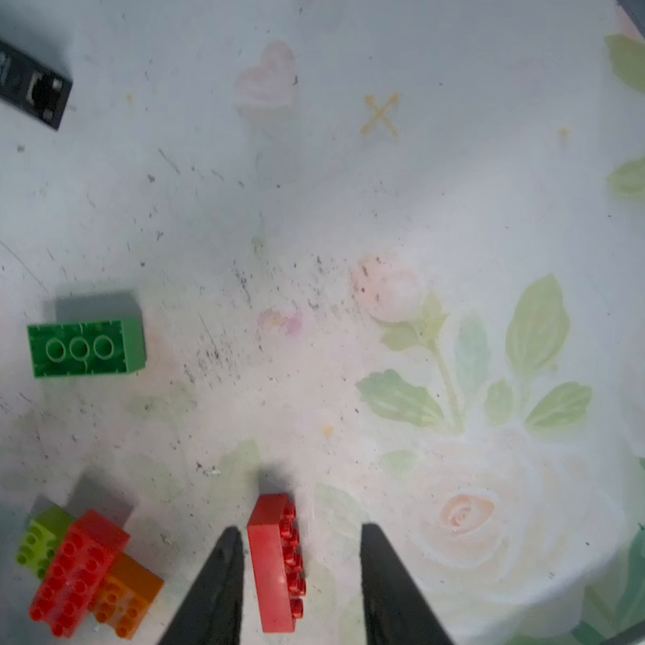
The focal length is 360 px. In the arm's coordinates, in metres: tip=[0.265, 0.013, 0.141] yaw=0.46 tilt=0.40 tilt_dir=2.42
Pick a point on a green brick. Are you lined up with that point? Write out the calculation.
Green brick: pixel (86, 349)
Going straight down, the gripper lands at: (329, 398)
Gap right in the image ≈ -0.155 m
Gap up in the image ≈ 0.028 m
Image right, in the arm's axes = (cos(yaw), sin(yaw)) = (cos(0.46), sin(0.46)) = (0.896, 0.444)
Image up, in the arm's axes = (-sin(yaw), cos(yaw)) = (-0.444, 0.896)
Move = gap right * image right + gap up * image up = -0.155 * (0.896, 0.444) + 0.028 * (-0.444, 0.896) = (-0.151, -0.044) m
Goal = tip + move = (0.265, 0.013) + (-0.151, -0.044) = (0.114, -0.031) m
Distance to move = sqrt((-0.151)^2 + (-0.044)^2) = 0.157 m
Lined up (within 0.02 m)? 0.157 >= 0.02, so no
